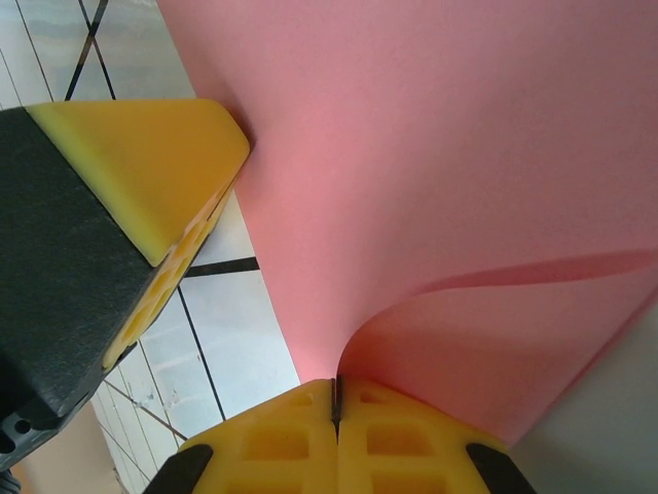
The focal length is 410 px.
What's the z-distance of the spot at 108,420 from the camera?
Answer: 49.4 centimeters
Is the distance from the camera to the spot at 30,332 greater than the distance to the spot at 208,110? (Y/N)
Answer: N
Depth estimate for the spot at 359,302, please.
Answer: 9.1 centimeters
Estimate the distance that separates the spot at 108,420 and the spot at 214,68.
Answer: 52.5 centimeters
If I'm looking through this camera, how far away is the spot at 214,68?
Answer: 10.3 centimeters
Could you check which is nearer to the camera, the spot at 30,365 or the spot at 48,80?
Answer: The spot at 30,365
